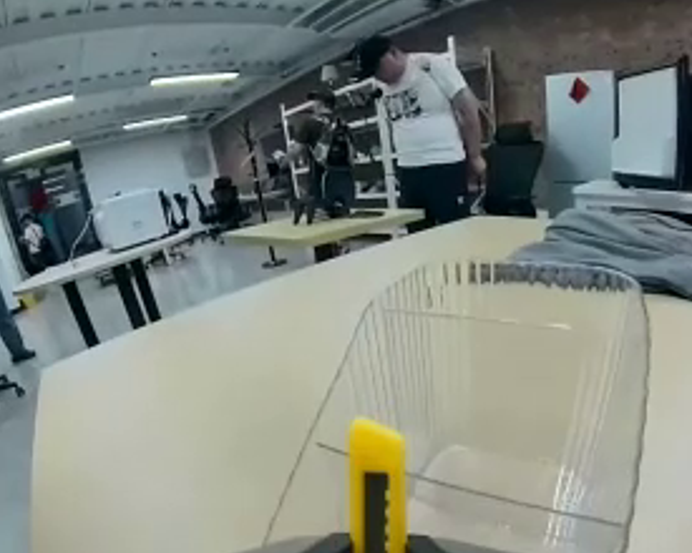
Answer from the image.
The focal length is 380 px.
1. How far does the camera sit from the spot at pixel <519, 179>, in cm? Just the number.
271.2
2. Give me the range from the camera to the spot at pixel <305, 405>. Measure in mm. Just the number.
323
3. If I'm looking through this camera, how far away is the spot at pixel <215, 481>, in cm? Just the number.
24.8
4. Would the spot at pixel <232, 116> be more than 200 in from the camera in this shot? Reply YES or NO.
YES.
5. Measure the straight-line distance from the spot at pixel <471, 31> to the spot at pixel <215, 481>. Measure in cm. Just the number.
477.1
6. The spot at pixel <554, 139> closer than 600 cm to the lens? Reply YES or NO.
YES.
